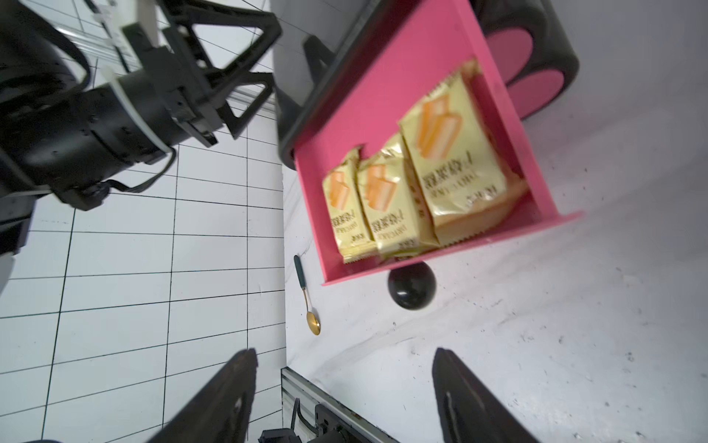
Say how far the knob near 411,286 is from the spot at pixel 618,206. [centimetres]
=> Approx. 16 centimeters
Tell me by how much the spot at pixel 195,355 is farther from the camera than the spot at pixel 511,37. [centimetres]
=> Approx. 40 centimeters
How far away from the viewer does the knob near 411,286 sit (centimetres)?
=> Approx. 15 centimeters
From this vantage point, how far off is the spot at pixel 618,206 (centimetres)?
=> Approx. 17 centimeters
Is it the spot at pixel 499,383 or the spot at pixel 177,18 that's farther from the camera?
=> The spot at pixel 499,383
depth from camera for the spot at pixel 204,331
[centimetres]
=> Approx. 57 centimeters
